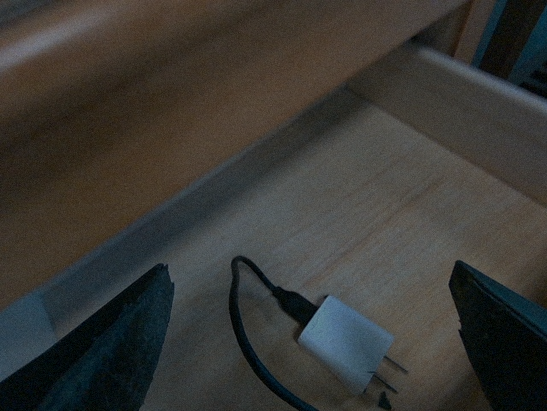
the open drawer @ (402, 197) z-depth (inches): 13
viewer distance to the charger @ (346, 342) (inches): 9
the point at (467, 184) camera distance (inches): 12
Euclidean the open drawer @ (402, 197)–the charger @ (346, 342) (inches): 6
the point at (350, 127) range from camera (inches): 15
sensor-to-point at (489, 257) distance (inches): 11
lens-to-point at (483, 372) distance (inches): 3
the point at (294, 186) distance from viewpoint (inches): 14
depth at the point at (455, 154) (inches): 13
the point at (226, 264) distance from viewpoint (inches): 12
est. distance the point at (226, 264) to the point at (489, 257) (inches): 9
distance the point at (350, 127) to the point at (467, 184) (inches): 5
